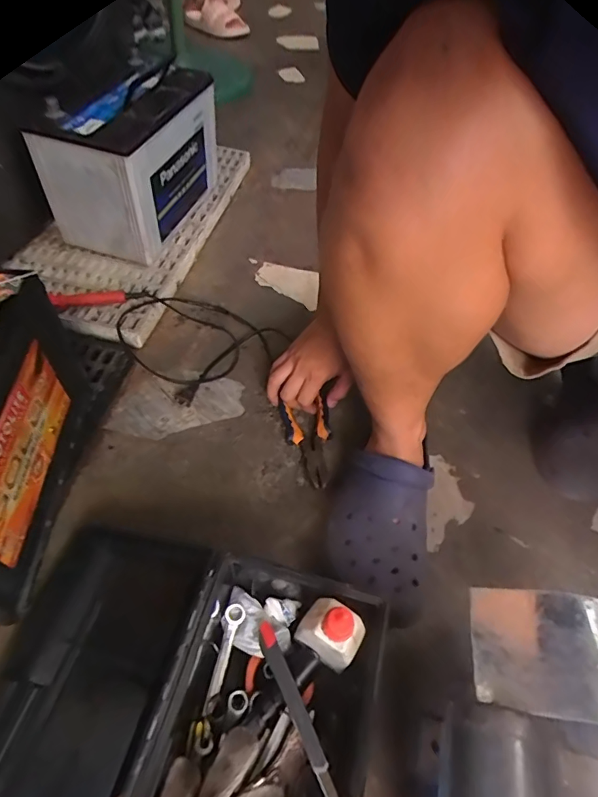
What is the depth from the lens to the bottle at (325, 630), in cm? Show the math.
Opposite edges: (306, 612), (357, 652)
Actual size across the line of sight ≈ 6.1 cm
Size in pixels = √((357 − 306)² + (652 − 612)²) = 65 px
Focal length ≈ 450 px
Distance from the camera = focal length × actual size / size in pixels = 450 × 6.1 / 65 = 42.2 cm
